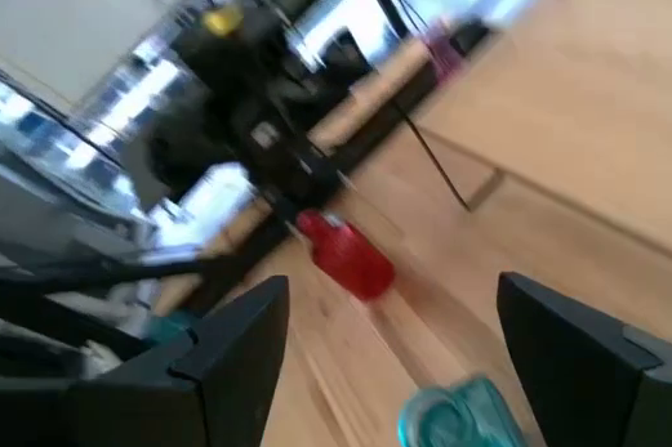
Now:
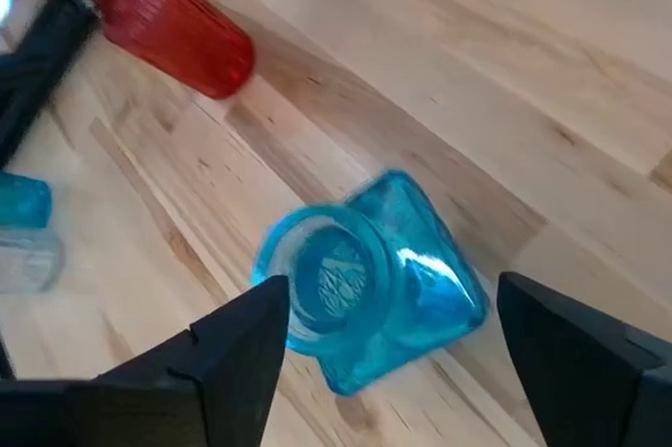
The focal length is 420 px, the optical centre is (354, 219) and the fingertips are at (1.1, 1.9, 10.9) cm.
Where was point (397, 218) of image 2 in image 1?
[482, 406]
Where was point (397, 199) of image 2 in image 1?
[483, 394]
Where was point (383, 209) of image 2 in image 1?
[474, 398]
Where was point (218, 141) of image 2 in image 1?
[360, 329]
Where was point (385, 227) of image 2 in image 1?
[474, 408]
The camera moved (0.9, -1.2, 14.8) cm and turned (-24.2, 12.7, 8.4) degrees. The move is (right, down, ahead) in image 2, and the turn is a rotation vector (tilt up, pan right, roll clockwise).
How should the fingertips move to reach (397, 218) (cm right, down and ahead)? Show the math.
In image 1: (482, 406)
Lens distortion: small, but the point shifts too little to triangulate reliably
Estimated depth ≈ 15.2 cm
Right of the camera = (x - centre x) · depth / focal length = (397 - 354) · 15.2 / 420 = 1.6 cm
Down from the camera = (y - centre y) · depth / focal length = (218 - 219) · 15.2 / 420 = 0.0 cm
From the fingertips = (right, down, depth) - fingertips = (1.6, 0.0, 15.2) - (1.1, 1.9, 10.9) = (0.5, -1.9, 4.3) cm
Would closing now pinch that exact spot? no
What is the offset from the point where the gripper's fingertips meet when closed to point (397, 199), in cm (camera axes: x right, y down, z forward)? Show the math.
In image 1: (483, 394)
Lens distortion: small
With the camera's turn undone = (483, 394) rotated by (24.2, -12.7, -8.4) degrees = (389, 193)
Shift in x = 389 - 397 = -8 px, too small to triangulate
Estimated depth ≈ 15.4 cm
Right of the camera = (x - centre x) · depth / focal length = (397 - 354) · 15.4 / 420 = 1.6 cm
Down from the camera = (y - centre y) · depth / focal length = (199 - 219) · 15.4 / 420 = -0.7 cm
From the fingertips = (right, down, depth) - fingertips = (1.6, -0.7, 15.4) - (1.1, 1.9, 10.9) = (0.5, -2.6, 4.5) cm
Would closing now pinch that exact spot? no
